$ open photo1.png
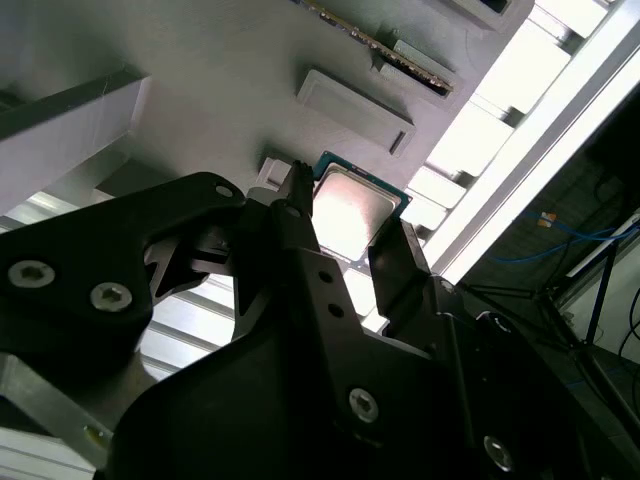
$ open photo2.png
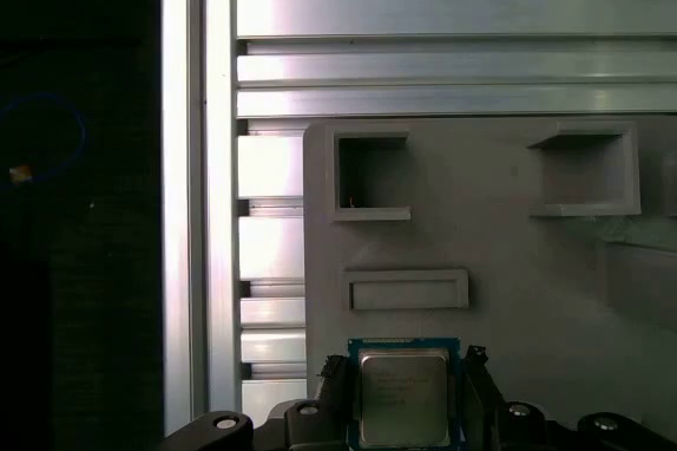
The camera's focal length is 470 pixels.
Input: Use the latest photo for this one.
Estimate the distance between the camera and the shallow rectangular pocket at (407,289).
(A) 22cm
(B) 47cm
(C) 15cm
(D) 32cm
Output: (A) 22cm
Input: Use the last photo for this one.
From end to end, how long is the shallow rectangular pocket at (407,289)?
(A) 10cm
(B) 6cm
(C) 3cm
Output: (B) 6cm
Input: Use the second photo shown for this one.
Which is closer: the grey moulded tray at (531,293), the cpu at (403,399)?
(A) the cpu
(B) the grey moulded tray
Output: (A) the cpu
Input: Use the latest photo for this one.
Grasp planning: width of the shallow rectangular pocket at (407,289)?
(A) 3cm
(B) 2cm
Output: (B) 2cm
